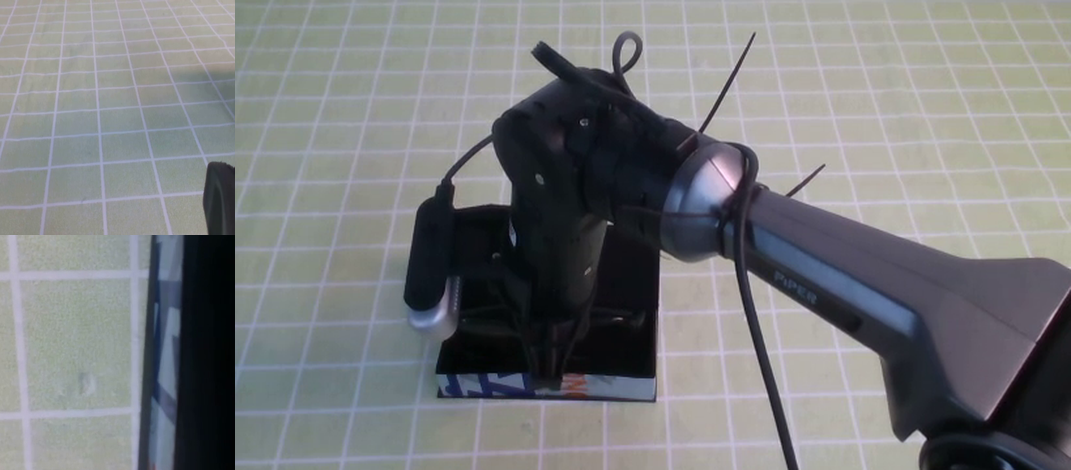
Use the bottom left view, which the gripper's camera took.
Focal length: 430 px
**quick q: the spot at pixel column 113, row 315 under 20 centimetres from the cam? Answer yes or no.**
Yes.

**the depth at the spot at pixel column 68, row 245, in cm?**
About 14 centimetres.

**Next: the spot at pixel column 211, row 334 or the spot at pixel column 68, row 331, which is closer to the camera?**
The spot at pixel column 211, row 334.

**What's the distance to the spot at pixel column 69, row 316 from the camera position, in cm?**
About 14 centimetres.

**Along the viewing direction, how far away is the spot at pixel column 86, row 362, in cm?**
About 14 centimetres.

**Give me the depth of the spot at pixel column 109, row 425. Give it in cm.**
About 15 centimetres.

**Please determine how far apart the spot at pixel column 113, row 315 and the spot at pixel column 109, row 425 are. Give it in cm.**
About 4 centimetres.

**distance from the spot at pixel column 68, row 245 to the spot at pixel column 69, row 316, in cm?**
About 2 centimetres.

